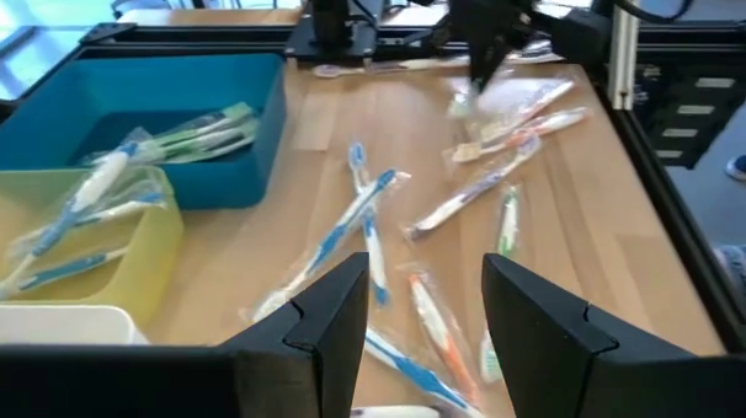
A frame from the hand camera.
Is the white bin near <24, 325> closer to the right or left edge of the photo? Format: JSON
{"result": "left"}
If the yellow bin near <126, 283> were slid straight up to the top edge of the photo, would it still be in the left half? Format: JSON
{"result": "yes"}
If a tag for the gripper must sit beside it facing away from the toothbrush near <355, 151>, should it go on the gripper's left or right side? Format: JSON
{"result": "right"}
